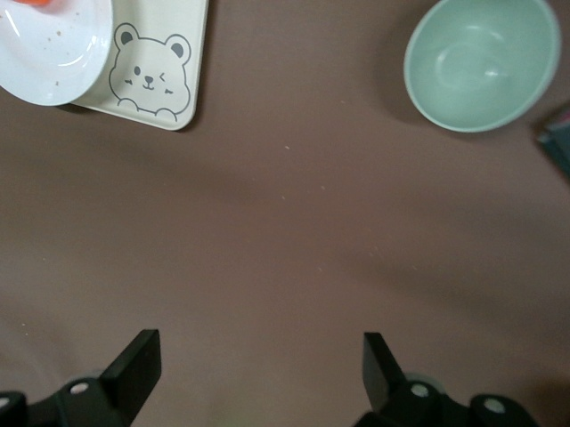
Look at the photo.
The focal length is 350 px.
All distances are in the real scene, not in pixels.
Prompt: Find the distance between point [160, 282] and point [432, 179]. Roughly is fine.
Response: 41 cm

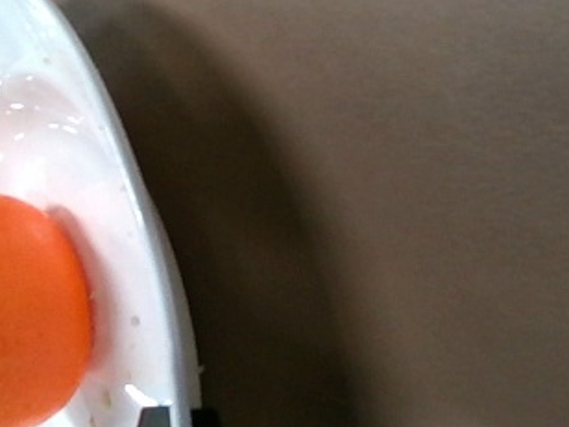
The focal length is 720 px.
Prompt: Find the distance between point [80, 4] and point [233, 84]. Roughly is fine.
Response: 7 cm

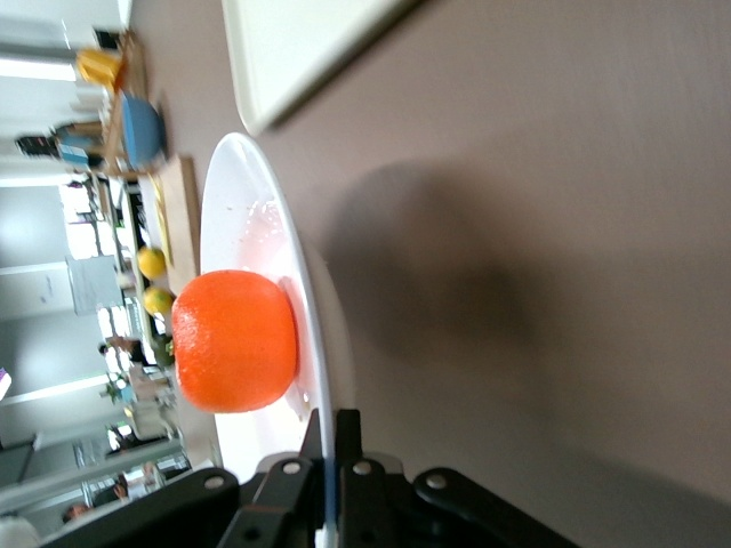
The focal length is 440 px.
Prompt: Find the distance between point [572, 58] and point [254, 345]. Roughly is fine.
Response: 16 cm

